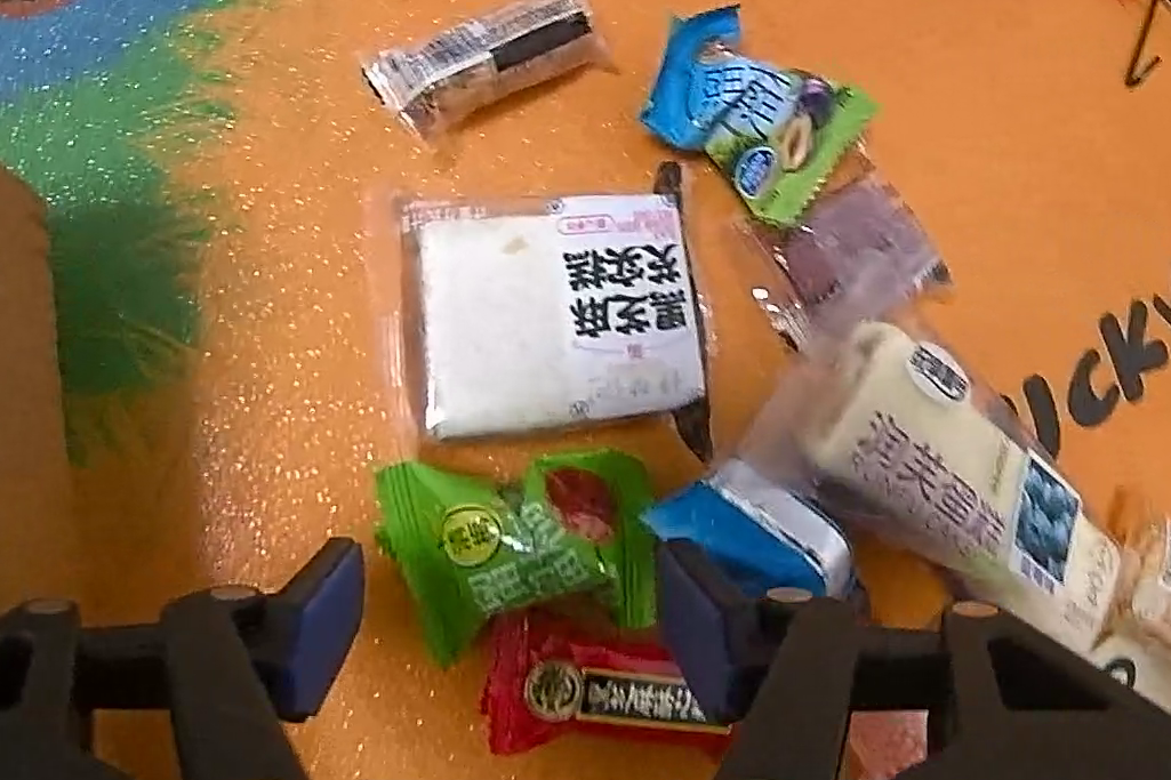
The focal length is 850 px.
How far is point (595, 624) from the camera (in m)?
0.19
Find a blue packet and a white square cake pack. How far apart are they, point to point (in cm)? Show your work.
Blue packet: at (762, 532), depth ≈ 18.2 cm
White square cake pack: at (554, 316), depth ≈ 18.6 cm
Difference in the image plane ≈ 6.7 cm
Depth difference = 18.6 - 18.2 = 0.4 cm
Distance = √(difference in the image plane² + depth difference²) = √(6.7² + 0.4²) = 6.7 cm
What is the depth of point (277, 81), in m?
0.21
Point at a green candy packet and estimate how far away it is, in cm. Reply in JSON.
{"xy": [508, 551], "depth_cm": 17.4}
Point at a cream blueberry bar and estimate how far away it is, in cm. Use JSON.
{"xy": [944, 465], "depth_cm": 18.0}
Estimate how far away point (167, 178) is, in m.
0.20
